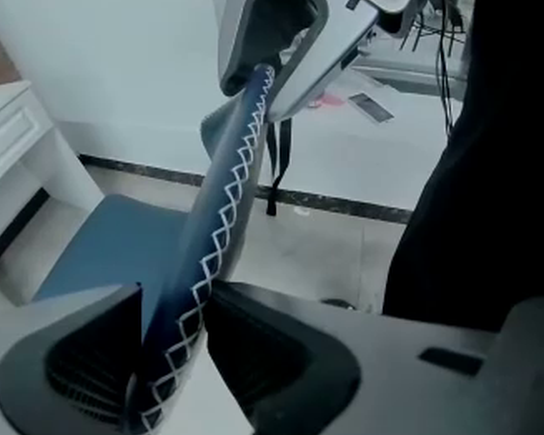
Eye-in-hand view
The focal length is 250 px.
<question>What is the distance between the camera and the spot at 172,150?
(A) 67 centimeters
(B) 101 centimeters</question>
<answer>B</answer>
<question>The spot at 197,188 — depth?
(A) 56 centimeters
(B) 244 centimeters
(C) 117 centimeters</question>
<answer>C</answer>
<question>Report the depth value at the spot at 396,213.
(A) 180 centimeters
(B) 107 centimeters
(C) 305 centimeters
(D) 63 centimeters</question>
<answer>B</answer>
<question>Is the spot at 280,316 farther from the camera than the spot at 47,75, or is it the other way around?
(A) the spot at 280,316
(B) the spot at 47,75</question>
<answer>B</answer>
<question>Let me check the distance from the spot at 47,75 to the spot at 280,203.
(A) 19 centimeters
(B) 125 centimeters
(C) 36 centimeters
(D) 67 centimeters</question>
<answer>B</answer>
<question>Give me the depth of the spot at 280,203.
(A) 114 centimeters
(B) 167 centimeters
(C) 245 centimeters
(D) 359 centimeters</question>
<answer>A</answer>
